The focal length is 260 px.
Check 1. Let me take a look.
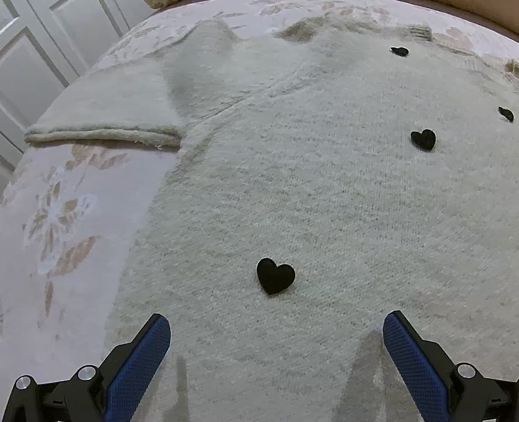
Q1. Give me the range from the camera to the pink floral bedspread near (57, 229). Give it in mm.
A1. 195 mm

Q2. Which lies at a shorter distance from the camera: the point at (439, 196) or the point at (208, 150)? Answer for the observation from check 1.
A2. The point at (439, 196)

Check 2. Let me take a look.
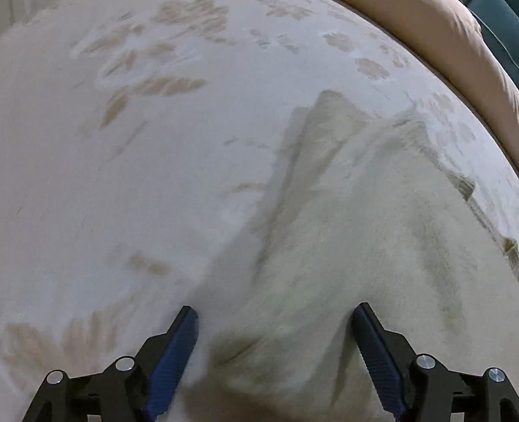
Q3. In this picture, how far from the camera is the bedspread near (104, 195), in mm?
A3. 119 mm

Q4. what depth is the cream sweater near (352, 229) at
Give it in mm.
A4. 153 mm

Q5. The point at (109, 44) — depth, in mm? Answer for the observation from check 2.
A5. 165 mm

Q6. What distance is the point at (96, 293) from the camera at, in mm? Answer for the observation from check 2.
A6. 98 mm

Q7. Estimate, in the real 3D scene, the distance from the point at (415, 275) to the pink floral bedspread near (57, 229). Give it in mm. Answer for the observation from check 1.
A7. 283 mm

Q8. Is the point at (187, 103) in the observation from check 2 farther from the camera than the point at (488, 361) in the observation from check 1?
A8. Yes

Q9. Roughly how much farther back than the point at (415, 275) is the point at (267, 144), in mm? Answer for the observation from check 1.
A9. 57 mm

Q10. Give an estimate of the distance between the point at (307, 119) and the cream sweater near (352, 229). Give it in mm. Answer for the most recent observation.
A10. 89 mm

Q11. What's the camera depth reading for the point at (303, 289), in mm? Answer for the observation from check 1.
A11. 127 mm

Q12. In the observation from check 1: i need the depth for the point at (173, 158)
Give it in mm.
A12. 203 mm

